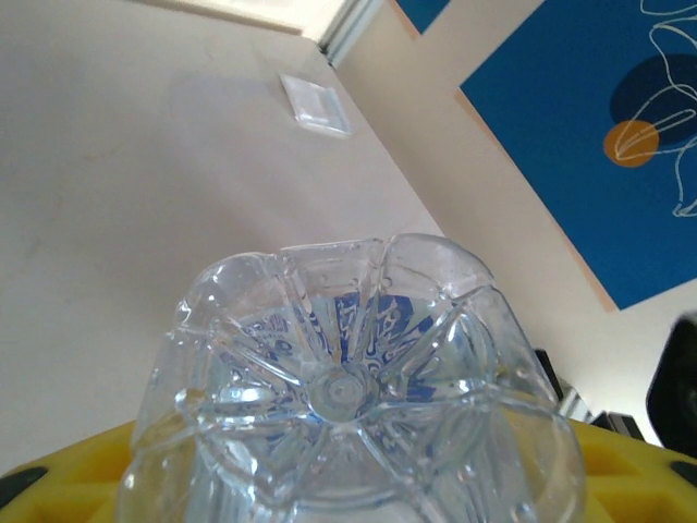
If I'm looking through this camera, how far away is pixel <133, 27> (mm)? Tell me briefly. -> Pixel <133, 27> appears at a camera distance of 495 millimetres.
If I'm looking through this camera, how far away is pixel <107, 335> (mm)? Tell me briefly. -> Pixel <107, 335> appears at a camera distance of 312 millimetres.
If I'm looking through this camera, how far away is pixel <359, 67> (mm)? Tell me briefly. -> Pixel <359, 67> appears at a camera distance of 794 millimetres.
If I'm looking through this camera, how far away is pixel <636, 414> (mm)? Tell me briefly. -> Pixel <636, 414> appears at a camera distance of 621 millimetres.
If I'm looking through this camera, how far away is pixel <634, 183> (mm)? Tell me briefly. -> Pixel <634, 183> appears at a camera distance of 561 millimetres.
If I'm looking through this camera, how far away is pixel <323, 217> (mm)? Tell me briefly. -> Pixel <323, 217> appears at a camera distance of 523 millimetres.
